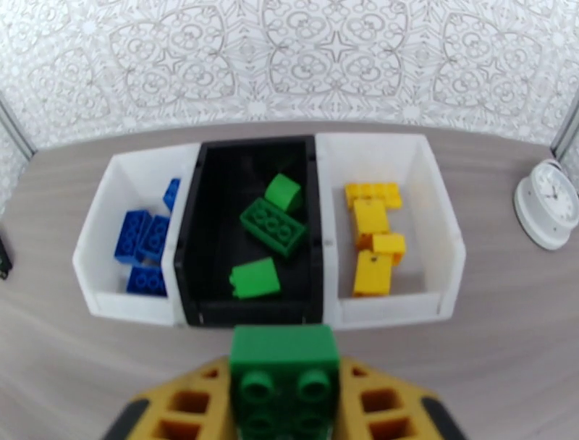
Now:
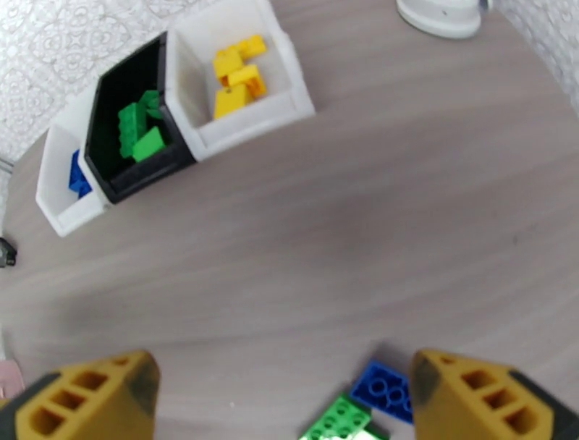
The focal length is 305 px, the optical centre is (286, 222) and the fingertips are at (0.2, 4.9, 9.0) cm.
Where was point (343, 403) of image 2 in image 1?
out of view
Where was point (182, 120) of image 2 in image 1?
[333, 288]
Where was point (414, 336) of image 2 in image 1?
out of view
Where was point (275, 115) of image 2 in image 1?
[419, 313]
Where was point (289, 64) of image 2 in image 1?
[457, 271]
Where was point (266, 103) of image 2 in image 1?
[417, 299]
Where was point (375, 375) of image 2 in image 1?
out of view
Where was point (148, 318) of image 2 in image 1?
out of view
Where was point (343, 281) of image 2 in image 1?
out of view
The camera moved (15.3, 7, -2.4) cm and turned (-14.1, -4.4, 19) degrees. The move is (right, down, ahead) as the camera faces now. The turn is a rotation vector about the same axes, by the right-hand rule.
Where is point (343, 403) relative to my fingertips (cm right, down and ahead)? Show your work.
In image 1: out of view, so can't triangulate
Estimated depth ~ 19.3 cm
Right of the camera ~ 4.3 cm
Down from the camera ~ 13.6 cm
Offset = (right, down, depth) - fingertips = (4.3, 13.6, 19.3) - (0.2, 4.9, 9.0) = (4.1, 8.7, 10.3) cm
Would closing now pinch that exact spot? no
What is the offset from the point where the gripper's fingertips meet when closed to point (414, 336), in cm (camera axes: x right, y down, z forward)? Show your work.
In image 1: out of view, so can't triangulate
Estimated depth ~ 20.7 cm
Right of the camera ~ 10.0 cm
Down from the camera ~ 8.9 cm
Offset = (right, down, depth) - fingertips = (10.0, 8.9, 20.7) - (0.2, 4.9, 9.0) = (9.8, 4.0, 11.7) cm
Would closing now pinch that exact spot? no
